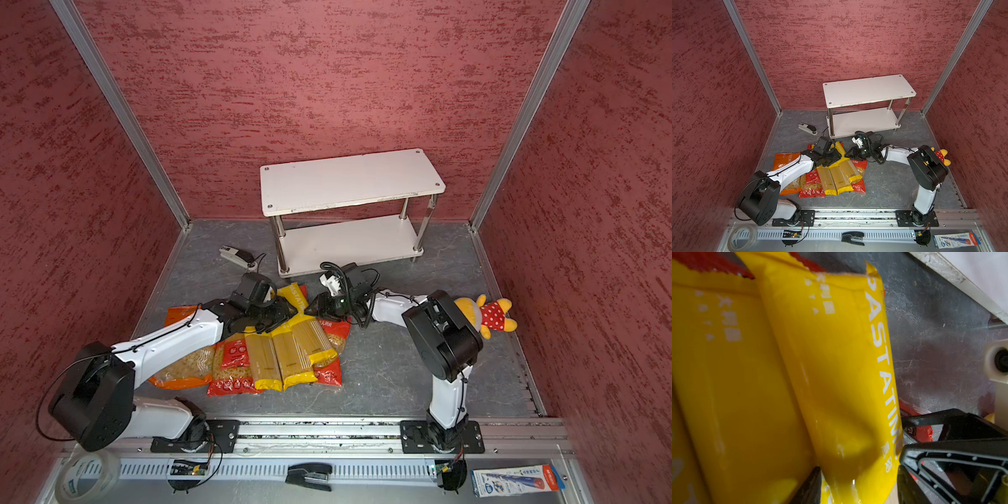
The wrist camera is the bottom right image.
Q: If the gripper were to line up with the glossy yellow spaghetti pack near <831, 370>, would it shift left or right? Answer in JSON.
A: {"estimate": "left"}
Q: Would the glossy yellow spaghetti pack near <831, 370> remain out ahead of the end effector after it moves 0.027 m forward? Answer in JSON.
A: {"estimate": false}
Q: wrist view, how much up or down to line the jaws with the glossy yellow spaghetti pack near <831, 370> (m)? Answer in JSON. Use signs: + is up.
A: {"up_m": 0.060}
